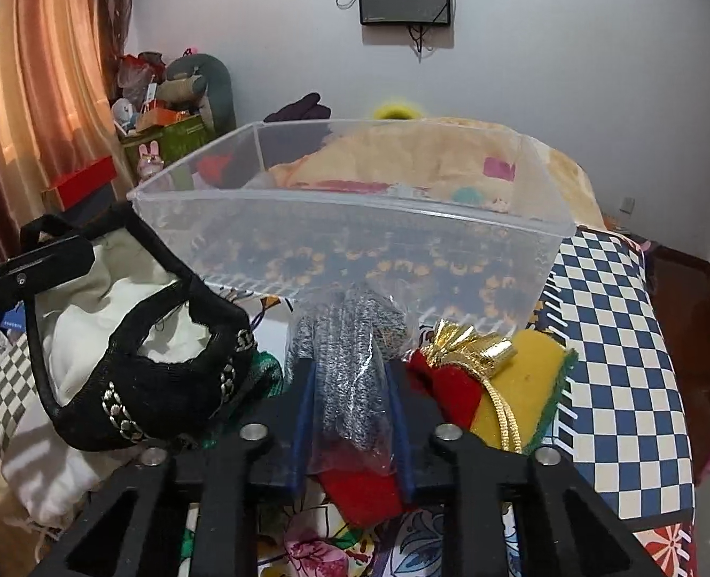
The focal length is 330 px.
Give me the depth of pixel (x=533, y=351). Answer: 11.3 cm
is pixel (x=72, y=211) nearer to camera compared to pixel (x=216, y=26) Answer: yes
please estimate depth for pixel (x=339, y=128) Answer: 26.8 cm
